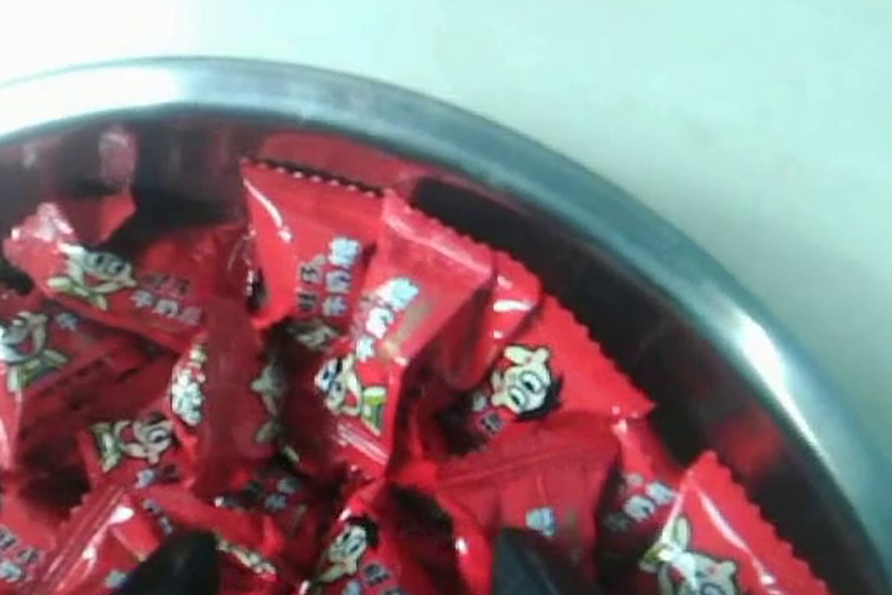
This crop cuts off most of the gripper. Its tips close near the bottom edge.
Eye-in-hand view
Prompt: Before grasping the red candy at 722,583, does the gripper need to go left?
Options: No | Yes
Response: No

